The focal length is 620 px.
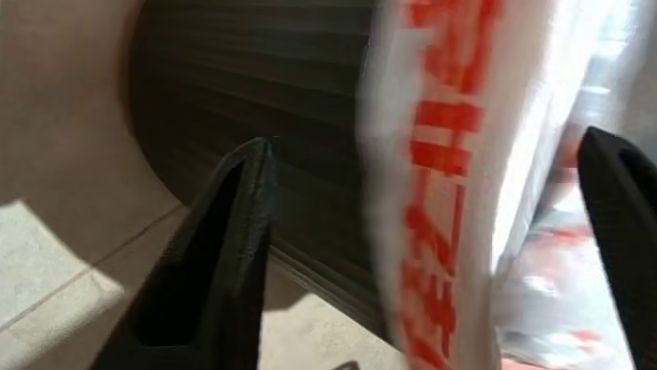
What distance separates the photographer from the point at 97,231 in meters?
0.381

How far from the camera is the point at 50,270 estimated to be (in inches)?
14.54

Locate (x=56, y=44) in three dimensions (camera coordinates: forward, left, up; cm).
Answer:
(35.2, 14.9, 7.7)

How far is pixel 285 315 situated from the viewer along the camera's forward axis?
477mm

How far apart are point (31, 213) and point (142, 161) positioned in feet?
0.220

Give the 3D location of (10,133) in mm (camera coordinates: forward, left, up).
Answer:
(349, 172, 28)

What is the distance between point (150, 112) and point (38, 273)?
0.114 meters

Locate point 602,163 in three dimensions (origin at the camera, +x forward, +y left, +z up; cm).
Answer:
(12.4, -5.6, 0.4)

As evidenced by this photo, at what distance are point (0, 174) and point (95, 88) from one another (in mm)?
69

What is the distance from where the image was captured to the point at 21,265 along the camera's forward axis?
1.182 feet

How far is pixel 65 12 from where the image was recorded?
35.0 centimetres

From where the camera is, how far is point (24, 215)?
358 millimetres

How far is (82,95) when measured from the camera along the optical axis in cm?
36.4

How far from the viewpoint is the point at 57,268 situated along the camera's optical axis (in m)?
0.372

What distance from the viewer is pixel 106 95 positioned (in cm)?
37.1
